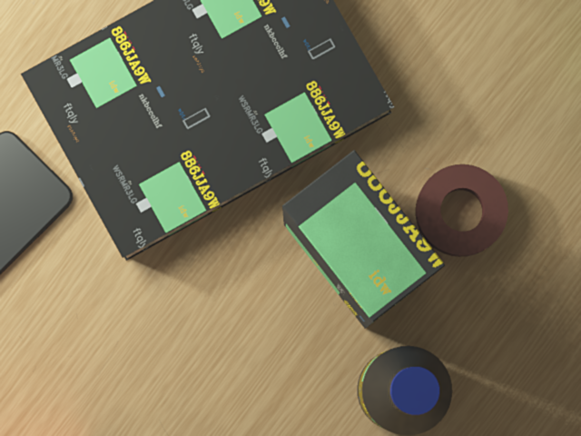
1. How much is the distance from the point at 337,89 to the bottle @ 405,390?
0.30 meters
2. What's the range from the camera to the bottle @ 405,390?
1.32 meters
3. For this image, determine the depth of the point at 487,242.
1.54 meters
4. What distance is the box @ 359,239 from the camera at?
1.39 meters
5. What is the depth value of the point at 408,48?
1.57 meters
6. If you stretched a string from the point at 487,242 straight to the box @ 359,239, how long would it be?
0.18 meters
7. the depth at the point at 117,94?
1.53 meters
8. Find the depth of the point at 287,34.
1.54 meters
